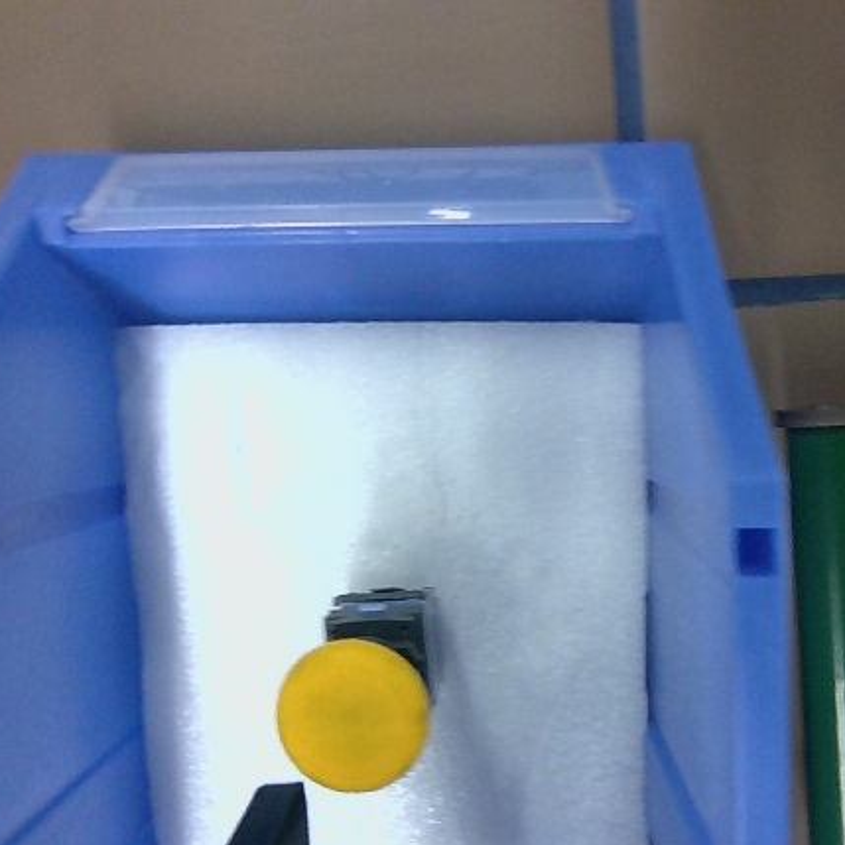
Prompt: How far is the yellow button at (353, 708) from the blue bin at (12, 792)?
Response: 9.4 centimetres.

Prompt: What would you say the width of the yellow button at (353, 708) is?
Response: 3.6 centimetres.

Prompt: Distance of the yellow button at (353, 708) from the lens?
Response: 22.5 centimetres.

